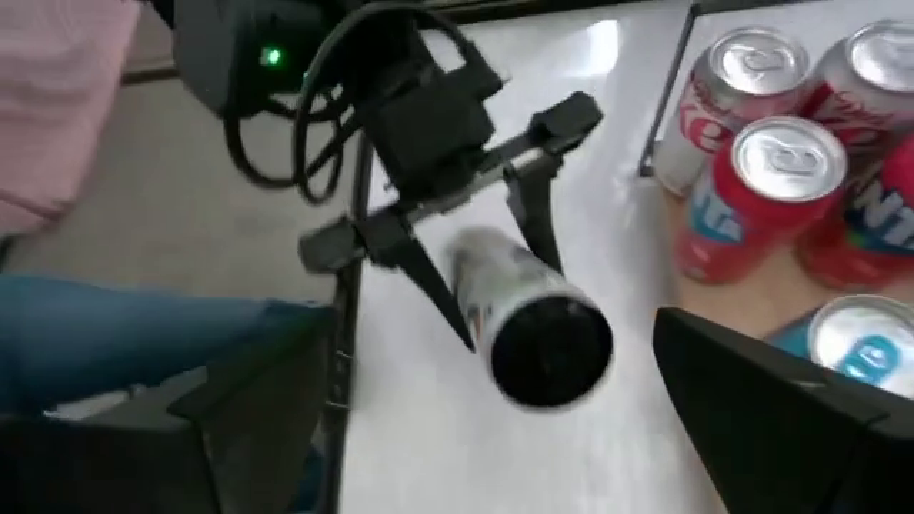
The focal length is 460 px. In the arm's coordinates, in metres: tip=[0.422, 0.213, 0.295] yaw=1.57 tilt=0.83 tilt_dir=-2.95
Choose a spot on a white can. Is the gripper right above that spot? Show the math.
White can: pixel (540, 333)
Going straight down, the gripper lands at: (527, 401)
Offset right in the picture: about 0.009 m
Offset up in the picture: about 0.026 m
Picture right, in the arm's axes = (cos(yaw), sin(yaw)) = (cos(1.57), sin(1.57)) = (0.001, 1.000)
Picture up, in the arm's axes = (-sin(yaw), cos(yaw)) = (-1.000, 0.001)
Move = offset right * picture right + offset up * picture up = 0.009 * (0.001, 1.000) + 0.026 * (-1.000, 0.001) = (-0.026, 0.009) m
New position = tip + move = (0.422, 0.213) + (-0.026, 0.009) = (0.396, 0.222) m
Length of the move = sqrt((-0.026)^2 + 0.009^2) = 0.028 m
Lined up (within 0.02 m)? 0.028 >= 0.02, so no
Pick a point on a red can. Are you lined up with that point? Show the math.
Red can: pixel (769, 184)
Going straight down, the gripper lands at: (527, 401)
Offset right in the picture: about 0.132 m
Offset up in the picture: about 0.108 m
Picture right, in the arm's axes = (cos(yaw), sin(yaw)) = (cos(1.57), sin(1.57)) = (0.001, 1.000)
Picture up, in the arm's axes = (-sin(yaw), cos(yaw)) = (-1.000, 0.001)
Move = offset right * picture right + offset up * picture up = 0.132 * (0.001, 1.000) + 0.108 * (-1.000, 0.001) = (-0.108, 0.132) m
New position = tip + move = (0.422, 0.213) + (-0.108, 0.132) = (0.314, 0.345) m
Length of the move = sqrt((-0.108)^2 + 0.132^2) = 0.171 m
Lined up (within 0.02 m)? 0.171 >= 0.02, so no
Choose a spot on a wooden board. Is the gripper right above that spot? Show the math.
Wooden board: pixel (753, 306)
Going straight down, the gripper lands at: (527, 401)
Offset right in the picture: about 0.157 m
Offset up in the picture: about 0.081 m
Picture right, in the arm's axes = (cos(yaw), sin(yaw)) = (cos(1.57), sin(1.57)) = (0.001, 1.000)
Picture up, in the arm's axes = (-sin(yaw), cos(yaw)) = (-1.000, 0.001)
Move = offset right * picture right + offset up * picture up = 0.157 * (0.001, 1.000) + 0.081 * (-1.000, 0.001) = (-0.081, 0.157) m
New position = tip + move = (0.422, 0.213) + (-0.081, 0.157) = (0.341, 0.370) m
Length of the move = sqrt((-0.081)^2 + 0.157^2) = 0.177 m
Lined up (within 0.02 m)? 0.177 >= 0.02, so no
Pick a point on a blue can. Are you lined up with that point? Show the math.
Blue can: pixel (851, 336)
Going straight down, the gripper lands at: (527, 401)
Offset right in the picture: about 0.140 m
Offset up in the picture: about 0.025 m
Picture right, in the arm's axes = (cos(yaw), sin(yaw)) = (cos(1.57), sin(1.57)) = (0.001, 1.000)
Picture up, in the arm's axes = (-sin(yaw), cos(yaw)) = (-1.000, 0.001)
Move = offset right * picture right + offset up * picture up = 0.140 * (0.001, 1.000) + 0.025 * (-1.000, 0.001) = (-0.025, 0.140) m
New position = tip + move = (0.422, 0.213) + (-0.025, 0.140) = (0.397, 0.353) m
Length of the move = sqrt((-0.025)^2 + 0.140^2) = 0.142 m
Lined up (within 0.02 m)? 0.142 >= 0.02, so no
